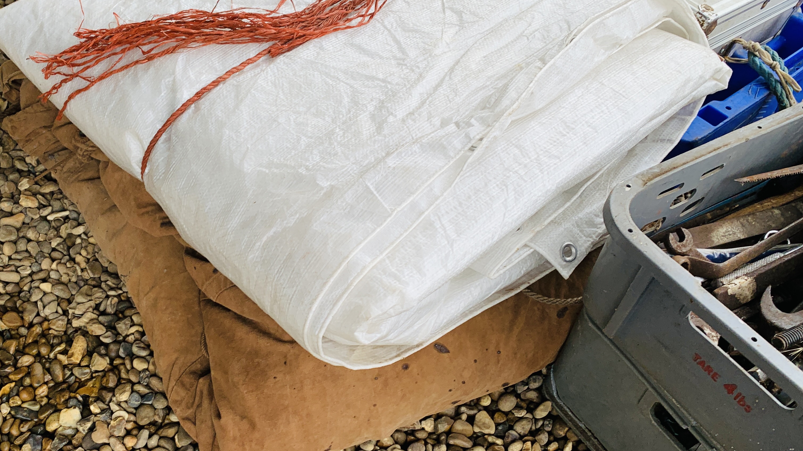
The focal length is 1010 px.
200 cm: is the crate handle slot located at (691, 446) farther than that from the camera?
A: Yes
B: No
B
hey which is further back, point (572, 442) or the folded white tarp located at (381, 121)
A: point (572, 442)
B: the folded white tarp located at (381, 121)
A
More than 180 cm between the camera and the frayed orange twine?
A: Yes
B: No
B
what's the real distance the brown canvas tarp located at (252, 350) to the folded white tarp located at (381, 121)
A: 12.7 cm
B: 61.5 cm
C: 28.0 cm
C
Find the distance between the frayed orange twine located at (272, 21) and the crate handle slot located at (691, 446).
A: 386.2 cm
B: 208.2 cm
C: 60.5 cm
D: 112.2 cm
C
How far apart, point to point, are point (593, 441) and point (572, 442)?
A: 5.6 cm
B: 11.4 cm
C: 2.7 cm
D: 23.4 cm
C
